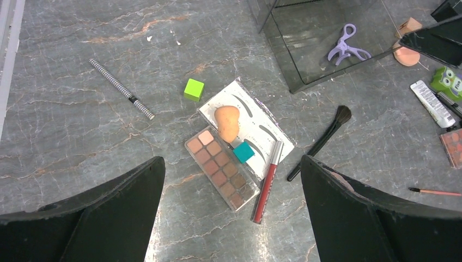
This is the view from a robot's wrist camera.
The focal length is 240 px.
- the peach teardrop sponge at pixel x=227, y=121 grip opening (centimeters): 3.4
- the white eyebrow card at pixel x=245, y=106/the grey marbled table at pixel x=81, y=164 farther from lens: white eyebrow card
- real distance the brown eyeshadow palette at pixel x=220, y=170 to the small teal cube at pixel x=244, y=152 (centimeters): 4.6
- depth to the peach teardrop sponge at pixel x=227, y=121 (centimeters): 34.8
